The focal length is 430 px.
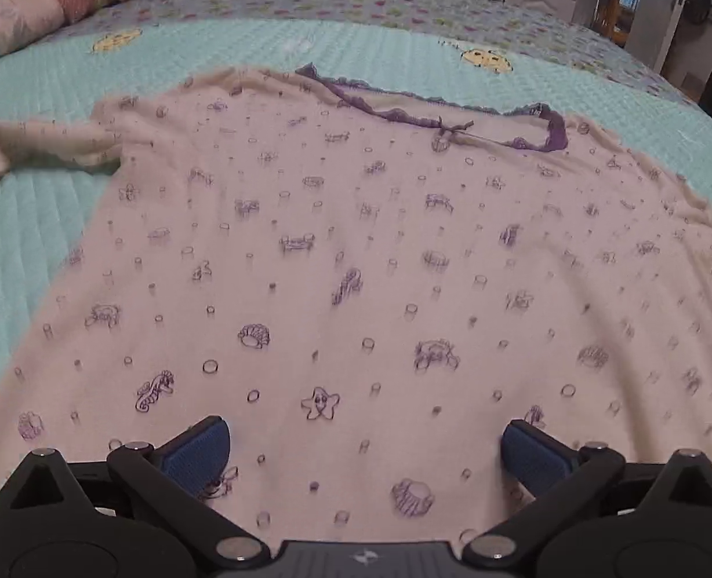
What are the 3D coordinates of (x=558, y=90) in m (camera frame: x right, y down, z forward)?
(0.255, -0.260, 0.467)

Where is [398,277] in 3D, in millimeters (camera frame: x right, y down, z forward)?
(18, -5, 187)

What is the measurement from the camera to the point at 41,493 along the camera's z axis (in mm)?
67

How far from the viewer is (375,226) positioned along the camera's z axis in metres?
0.212

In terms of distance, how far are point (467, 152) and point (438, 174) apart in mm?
44

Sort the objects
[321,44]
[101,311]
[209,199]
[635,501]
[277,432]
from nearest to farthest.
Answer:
[635,501] → [277,432] → [101,311] → [209,199] → [321,44]

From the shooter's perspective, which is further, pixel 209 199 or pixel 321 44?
pixel 321 44

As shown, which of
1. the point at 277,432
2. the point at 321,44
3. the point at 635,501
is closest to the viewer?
the point at 635,501

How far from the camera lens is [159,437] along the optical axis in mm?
127

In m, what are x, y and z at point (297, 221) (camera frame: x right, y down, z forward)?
(-0.029, -0.033, 0.210)

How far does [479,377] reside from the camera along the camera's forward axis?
0.500 ft

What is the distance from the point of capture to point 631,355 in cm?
16.1

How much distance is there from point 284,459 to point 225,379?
0.037m

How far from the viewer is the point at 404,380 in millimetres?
150

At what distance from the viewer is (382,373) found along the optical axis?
0.152 meters

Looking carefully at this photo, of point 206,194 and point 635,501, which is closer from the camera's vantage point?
point 635,501

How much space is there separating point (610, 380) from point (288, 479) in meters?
0.132

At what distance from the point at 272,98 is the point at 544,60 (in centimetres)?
50.6

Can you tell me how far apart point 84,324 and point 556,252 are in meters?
0.227

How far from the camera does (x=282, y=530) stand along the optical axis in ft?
0.362

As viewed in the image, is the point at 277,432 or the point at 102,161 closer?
the point at 277,432

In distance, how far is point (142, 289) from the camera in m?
0.172

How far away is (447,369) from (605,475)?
0.085 m
